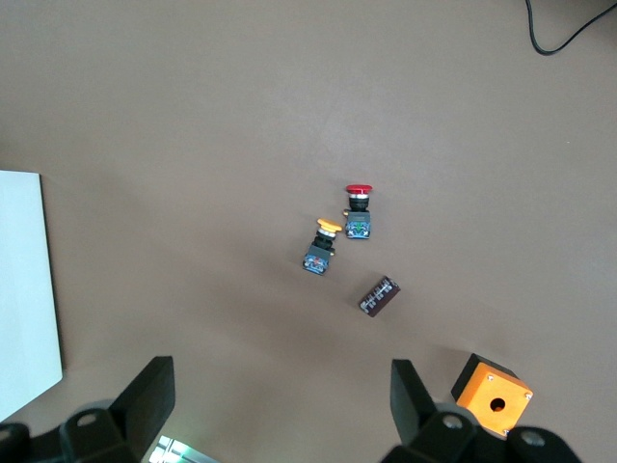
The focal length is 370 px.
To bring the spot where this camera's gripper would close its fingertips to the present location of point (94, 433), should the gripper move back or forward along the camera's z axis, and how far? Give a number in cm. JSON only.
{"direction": "back", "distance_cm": 6.3}

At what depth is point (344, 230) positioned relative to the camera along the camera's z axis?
57.5 cm

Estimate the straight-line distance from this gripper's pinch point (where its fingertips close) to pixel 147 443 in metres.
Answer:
0.060

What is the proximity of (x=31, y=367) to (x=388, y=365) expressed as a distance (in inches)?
21.62

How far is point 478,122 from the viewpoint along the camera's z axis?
1.774ft

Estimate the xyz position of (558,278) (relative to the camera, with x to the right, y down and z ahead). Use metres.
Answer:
(0.375, 0.069, 0.560)

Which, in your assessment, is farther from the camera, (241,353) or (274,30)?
(241,353)

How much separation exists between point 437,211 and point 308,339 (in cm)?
28.5

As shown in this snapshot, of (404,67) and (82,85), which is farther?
(82,85)

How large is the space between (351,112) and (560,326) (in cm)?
45.8

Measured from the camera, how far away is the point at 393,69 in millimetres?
540

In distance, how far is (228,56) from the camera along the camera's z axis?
1.822 feet

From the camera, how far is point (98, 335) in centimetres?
62.9

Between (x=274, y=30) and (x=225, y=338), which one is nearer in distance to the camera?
(x=274, y=30)

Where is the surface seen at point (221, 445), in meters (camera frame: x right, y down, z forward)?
(-0.155, 0.366, 0.638)

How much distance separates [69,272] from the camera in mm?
618

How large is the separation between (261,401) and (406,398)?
560 millimetres

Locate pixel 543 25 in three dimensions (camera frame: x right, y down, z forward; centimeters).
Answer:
(32.5, -29.0, 51.7)

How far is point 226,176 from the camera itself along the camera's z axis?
0.579m

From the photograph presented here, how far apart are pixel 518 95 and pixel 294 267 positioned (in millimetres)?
414

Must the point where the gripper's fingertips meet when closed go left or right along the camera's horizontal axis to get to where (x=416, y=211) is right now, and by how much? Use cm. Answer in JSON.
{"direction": "right", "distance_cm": 17.1}

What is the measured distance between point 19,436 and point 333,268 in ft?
1.632

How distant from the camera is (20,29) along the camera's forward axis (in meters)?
0.574

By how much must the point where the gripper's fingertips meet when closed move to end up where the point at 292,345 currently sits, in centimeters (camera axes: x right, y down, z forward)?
(-1.9, 12.3, 44.2)

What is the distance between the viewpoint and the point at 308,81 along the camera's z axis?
55.1 centimetres
